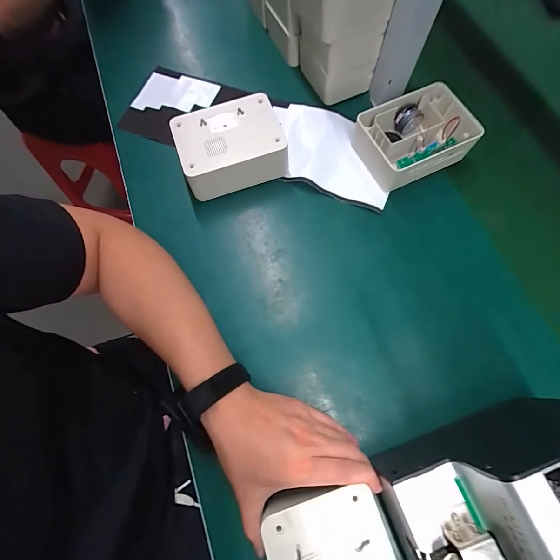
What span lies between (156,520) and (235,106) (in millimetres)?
544

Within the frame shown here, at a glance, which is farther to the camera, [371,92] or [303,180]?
[371,92]

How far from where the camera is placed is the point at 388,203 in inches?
16.43

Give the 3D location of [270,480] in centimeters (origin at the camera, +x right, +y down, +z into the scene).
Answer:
(-0.8, 17.2, 25.8)

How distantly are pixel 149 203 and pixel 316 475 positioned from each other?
1.252ft

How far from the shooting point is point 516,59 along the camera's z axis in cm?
48.1

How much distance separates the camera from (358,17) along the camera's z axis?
0.375m

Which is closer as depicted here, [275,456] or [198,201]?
[275,456]

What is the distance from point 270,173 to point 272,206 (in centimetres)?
4.5

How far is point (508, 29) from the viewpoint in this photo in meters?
0.456

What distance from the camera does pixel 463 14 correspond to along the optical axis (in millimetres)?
382

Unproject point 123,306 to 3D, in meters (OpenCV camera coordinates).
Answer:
(-0.164, 0.028, 0.316)

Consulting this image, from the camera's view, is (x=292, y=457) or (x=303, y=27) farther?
(x=303, y=27)

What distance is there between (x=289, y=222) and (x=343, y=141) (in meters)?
0.156

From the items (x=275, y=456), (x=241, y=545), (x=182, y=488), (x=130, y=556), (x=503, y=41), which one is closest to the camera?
(x=275, y=456)

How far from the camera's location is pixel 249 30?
1.865 ft

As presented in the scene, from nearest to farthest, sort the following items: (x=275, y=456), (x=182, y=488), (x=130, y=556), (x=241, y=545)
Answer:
(x=275, y=456), (x=241, y=545), (x=130, y=556), (x=182, y=488)

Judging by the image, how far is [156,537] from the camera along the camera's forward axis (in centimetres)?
36.5

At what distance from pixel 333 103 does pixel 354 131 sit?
88 mm

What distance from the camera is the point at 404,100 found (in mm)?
422

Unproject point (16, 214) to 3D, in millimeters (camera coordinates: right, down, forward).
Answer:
(-222, -55, 253)

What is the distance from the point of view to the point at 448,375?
36.9 centimetres

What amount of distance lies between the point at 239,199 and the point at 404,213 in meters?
0.232
